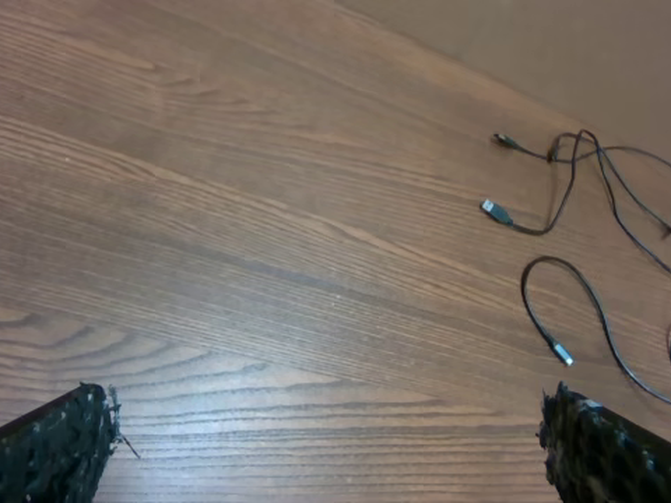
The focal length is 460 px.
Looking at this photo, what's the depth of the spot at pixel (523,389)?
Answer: That's 19.5 in.
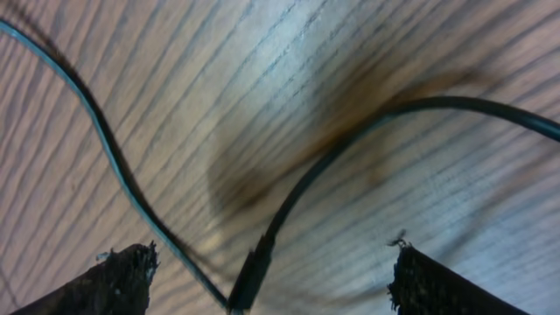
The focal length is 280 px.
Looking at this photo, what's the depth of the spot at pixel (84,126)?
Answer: That's 5.6 in.
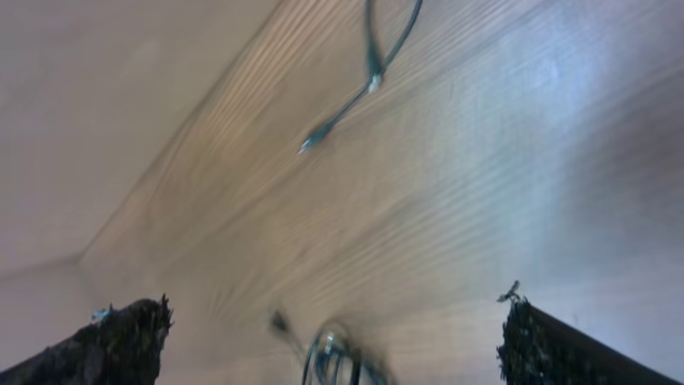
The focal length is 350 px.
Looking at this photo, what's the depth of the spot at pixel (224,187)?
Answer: That's 20.3 in.
